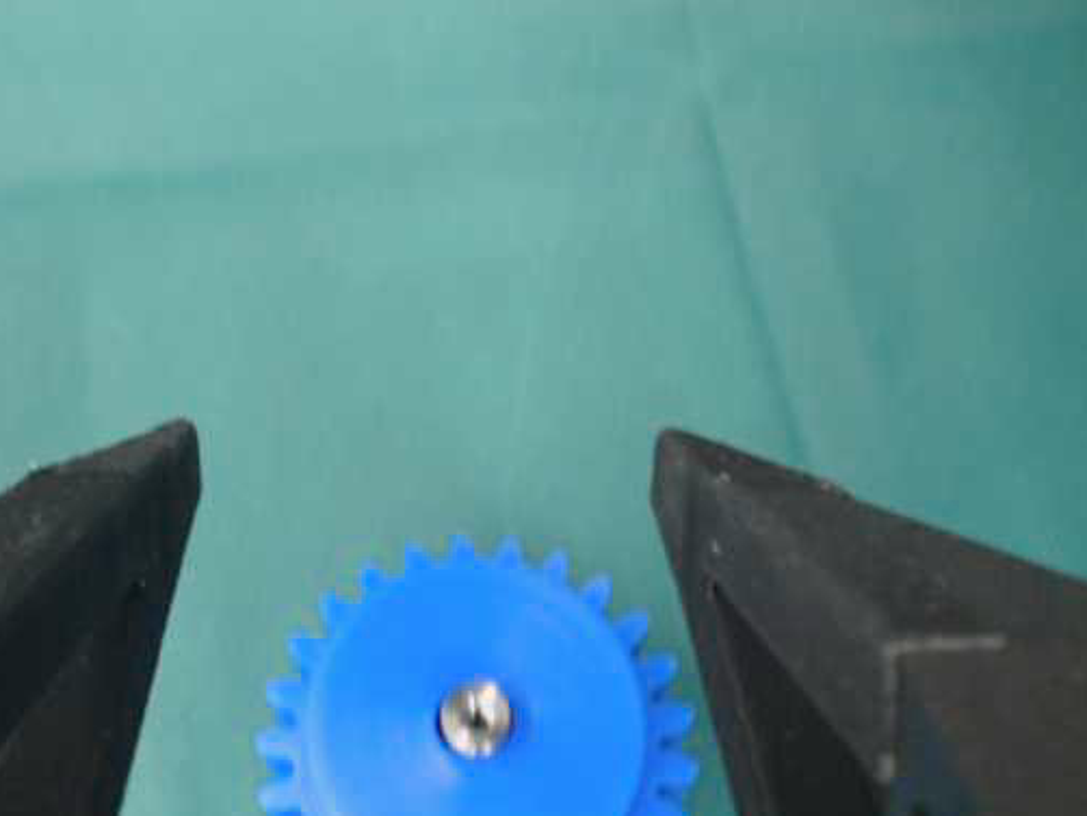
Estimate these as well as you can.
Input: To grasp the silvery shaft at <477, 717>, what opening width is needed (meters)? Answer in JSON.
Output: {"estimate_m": 0.013}
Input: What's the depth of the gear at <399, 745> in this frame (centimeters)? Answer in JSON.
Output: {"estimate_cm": 24.0}
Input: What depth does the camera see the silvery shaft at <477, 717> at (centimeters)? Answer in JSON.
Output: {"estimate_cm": 23.9}
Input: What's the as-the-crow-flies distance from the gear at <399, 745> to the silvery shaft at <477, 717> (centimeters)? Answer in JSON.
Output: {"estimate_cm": 1.4}
